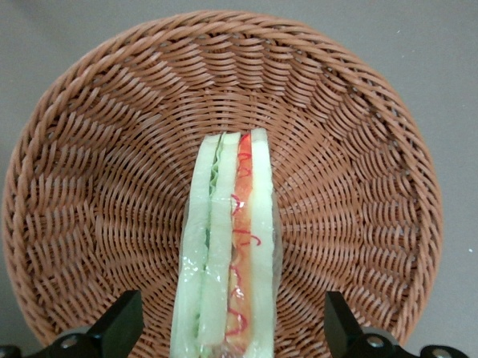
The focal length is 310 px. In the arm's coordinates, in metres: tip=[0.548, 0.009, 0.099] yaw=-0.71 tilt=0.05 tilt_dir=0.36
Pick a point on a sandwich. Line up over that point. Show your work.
Sandwich: at (228, 256)
Going straight down, the gripper lands at: (235, 295)
Offset right in the image ≈ -0.003 m
Offset up in the image ≈ 0.020 m
Image right, in the arm's axes = (cos(yaw), sin(yaw)) = (cos(-0.71), sin(-0.71)) = (0.758, -0.652)
Image up, in the arm's axes = (-sin(yaw), cos(yaw)) = (0.652, 0.758)
Move = offset right × image right + offset up × image up = -0.003 × (0.758, -0.652) + 0.020 × (0.652, 0.758) = (0.011, 0.017) m
Target = tip + move = (0.548, 0.009) + (0.011, 0.017) = (0.559, 0.026) m
Distance to move = √(0.011² + 0.017²) = 0.02025 m
Already lined up (within 0.02 m)? 0.02025 ≥ 0.02, so no
